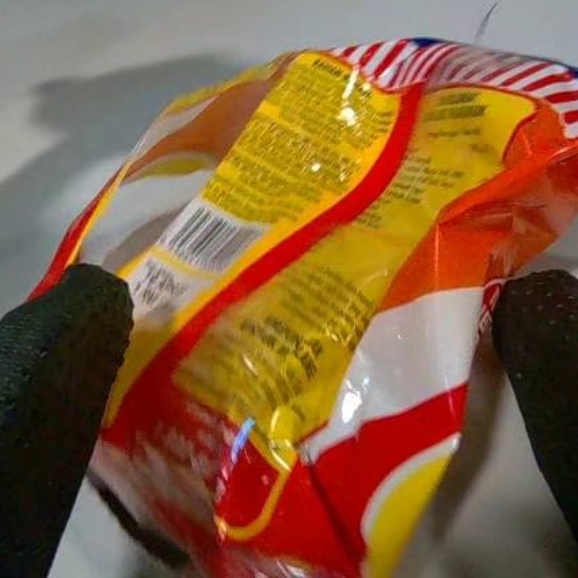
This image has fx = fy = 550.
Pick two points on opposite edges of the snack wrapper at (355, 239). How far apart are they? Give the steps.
True span ≈ 11.9 cm
Edge pixels: (137, 522), (501, 52)
Span in the image = √((501 − 137)² + (522 − 52)²) = 594 px
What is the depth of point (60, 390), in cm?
7.2
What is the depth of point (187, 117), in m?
0.139
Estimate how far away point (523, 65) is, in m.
0.110
